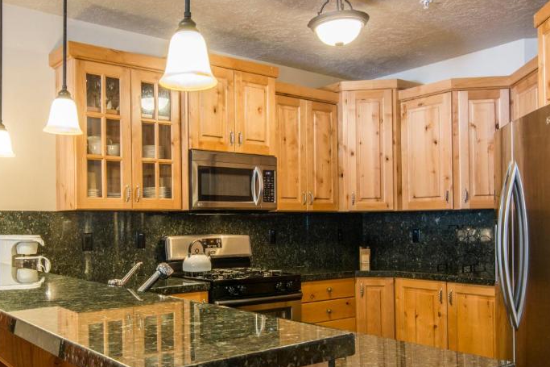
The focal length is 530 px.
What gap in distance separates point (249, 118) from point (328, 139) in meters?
0.85

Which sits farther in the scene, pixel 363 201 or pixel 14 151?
pixel 363 201

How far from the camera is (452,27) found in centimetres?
376

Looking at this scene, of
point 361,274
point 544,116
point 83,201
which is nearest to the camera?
point 544,116

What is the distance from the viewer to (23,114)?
10.2ft

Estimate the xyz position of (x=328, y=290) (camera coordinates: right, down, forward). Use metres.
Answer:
(0.38, 0.78, 3.93)

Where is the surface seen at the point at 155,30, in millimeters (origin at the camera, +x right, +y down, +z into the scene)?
(-806, -1023, 3581)

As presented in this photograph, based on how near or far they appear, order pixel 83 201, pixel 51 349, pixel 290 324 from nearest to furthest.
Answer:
pixel 51 349, pixel 290 324, pixel 83 201

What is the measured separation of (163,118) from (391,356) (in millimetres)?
2376

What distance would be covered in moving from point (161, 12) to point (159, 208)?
1.20 meters

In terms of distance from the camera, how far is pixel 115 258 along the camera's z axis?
3406 millimetres

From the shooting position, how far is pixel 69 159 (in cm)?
302

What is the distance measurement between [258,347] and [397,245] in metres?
3.99

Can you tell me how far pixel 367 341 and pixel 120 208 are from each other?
196cm

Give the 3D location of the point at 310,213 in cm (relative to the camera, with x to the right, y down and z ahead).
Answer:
(30, 26, 459)

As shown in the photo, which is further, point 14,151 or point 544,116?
point 14,151

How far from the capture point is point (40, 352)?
141 centimetres

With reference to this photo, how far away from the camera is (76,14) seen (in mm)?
3270

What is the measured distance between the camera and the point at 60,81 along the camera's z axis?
3.16m

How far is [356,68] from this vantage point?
4.70 meters

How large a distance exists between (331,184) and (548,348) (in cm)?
228

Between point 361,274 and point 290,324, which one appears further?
point 361,274

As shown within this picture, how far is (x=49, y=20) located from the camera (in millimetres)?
3263
